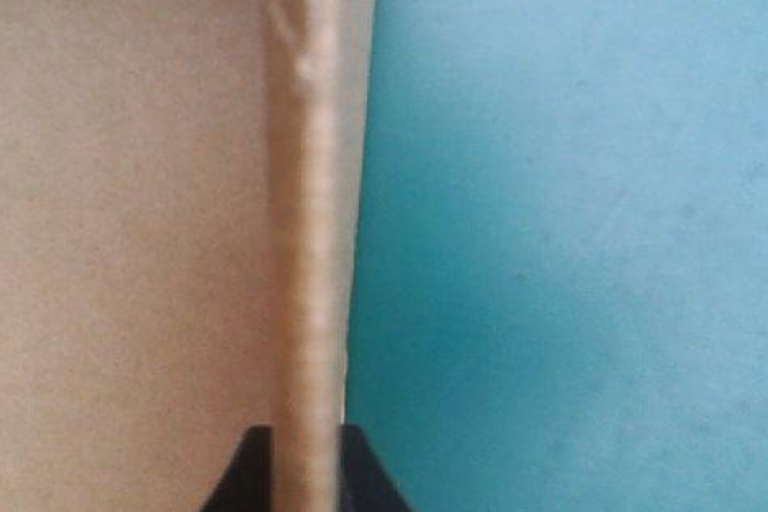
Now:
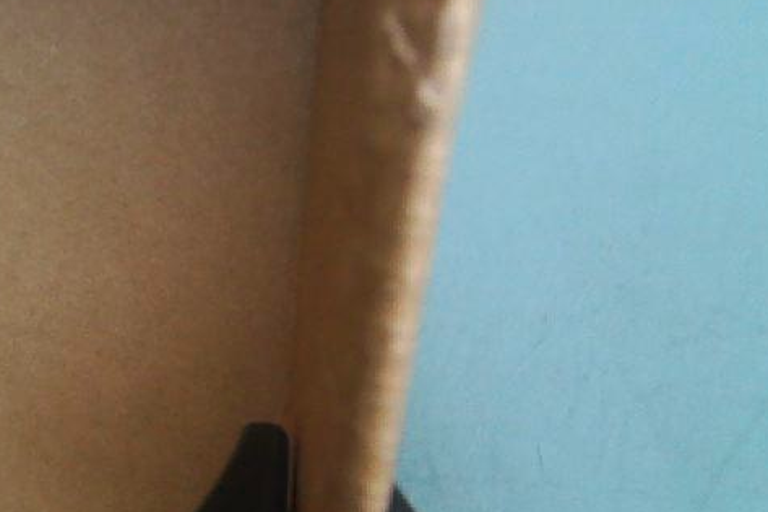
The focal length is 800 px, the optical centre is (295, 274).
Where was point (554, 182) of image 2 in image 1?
[518, 53]
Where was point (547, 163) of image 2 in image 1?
[506, 12]
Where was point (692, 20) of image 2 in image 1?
out of view
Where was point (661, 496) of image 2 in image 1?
out of view
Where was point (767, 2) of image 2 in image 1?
out of view
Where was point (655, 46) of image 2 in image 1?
out of view
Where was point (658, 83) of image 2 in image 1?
out of view
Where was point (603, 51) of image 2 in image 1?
out of view
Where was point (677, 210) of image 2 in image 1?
out of view
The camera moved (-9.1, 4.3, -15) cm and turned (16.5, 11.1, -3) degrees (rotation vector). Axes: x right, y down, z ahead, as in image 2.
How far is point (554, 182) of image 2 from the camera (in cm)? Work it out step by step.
Match in image 1: (518, 53)
Lens distortion: small
With the camera's turn undone = (518, 53) rotated by (-16.5, -11.1, 3) degrees = (357, 300)
Shift in x = 357 - 554 = -197 px
Pixels from centre = 357 - 295 = 62 px
Depth = (focal length * move right - pixels from centre * move ahead) / shift = (800 * (-9.1) - 62 * (-15)) / (-197) = (-7280 - (-930)) / (-197) = -6350 / (-197) = 32.2 cm
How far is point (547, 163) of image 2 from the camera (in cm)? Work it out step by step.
Match in image 1: (506, 12)
Lens distortion: small
With the camera's turn undone = (506, 12) rotated by (-16.5, -11.1, 3) degrees = (346, 262)
Shift in x = 346 - 547 = -201 px
Pixels from centre = 346 - 295 = 51 px
Depth = (focal length * move right - pixels from centre * move ahead) / shift = (800 * (-9.1) - 51 * (-15)) / (-201) = (-7280 - (-765)) / (-201) = -6515 / (-201) = 32.4 cm
